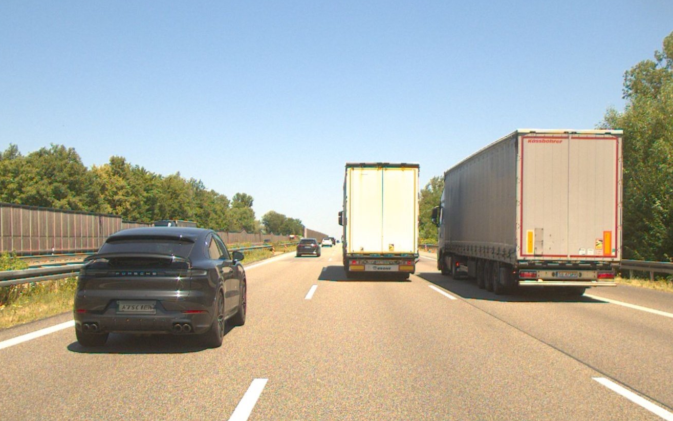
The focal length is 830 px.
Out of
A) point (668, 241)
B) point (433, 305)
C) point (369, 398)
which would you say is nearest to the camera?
point (369, 398)

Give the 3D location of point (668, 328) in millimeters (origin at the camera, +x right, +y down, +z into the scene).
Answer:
(5606, 1896, 13904)

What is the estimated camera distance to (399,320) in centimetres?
1537

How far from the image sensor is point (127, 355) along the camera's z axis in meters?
10.9

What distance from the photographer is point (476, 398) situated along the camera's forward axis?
26.0 ft

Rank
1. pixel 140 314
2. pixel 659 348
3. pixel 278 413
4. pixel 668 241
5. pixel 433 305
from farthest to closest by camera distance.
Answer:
pixel 668 241, pixel 433 305, pixel 659 348, pixel 140 314, pixel 278 413

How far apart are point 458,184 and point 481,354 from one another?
762 inches

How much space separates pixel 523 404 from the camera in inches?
301

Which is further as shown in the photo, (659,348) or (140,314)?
(659,348)

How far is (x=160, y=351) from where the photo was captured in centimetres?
943

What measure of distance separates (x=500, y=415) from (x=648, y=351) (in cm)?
491

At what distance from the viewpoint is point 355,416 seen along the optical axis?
716 centimetres

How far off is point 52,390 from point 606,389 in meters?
5.60

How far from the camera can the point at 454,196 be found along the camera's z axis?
30.5 m

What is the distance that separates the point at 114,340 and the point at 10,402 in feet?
4.49

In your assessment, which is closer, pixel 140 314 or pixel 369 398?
pixel 369 398

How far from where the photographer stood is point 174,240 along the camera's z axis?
9.82m

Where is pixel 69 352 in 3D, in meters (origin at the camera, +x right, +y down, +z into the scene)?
(-2.92, 1.47, 9.01)

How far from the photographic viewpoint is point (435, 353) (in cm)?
1094

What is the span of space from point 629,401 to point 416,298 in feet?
42.4

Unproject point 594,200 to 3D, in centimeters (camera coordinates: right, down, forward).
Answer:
(591, -22, 1895)

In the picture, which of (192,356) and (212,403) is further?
(192,356)

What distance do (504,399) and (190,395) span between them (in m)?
3.04
